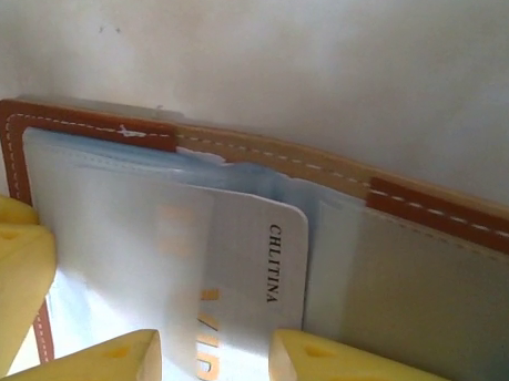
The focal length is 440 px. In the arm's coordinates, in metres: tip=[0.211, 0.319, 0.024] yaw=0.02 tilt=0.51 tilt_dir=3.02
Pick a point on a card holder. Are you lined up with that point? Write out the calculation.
Card holder: at (435, 279)
Where the gripper would land: (232, 331)
Error right in the picture ≈ 0.037 m
Error up in the picture ≈ 0.022 m
Picture right, in the arm's axes = (cos(yaw), sin(yaw)) = (cos(0.02), sin(0.02)) = (1.000, 0.020)
Picture up, in the arm's axes = (-sin(yaw), cos(yaw)) = (-0.020, 1.000)
Move = error right × picture right + error up × picture up = 0.037 × (1.000, 0.020) + 0.022 × (-0.020, 1.000) = (0.037, 0.023) m
Goal = tip + move = (0.211, 0.319) + (0.037, 0.023) = (0.248, 0.342) m
Distance to move = √(0.037² + 0.023²) = 0.044 m
Lined up (within 0.02 m)? 0.044 ≥ 0.02, so no
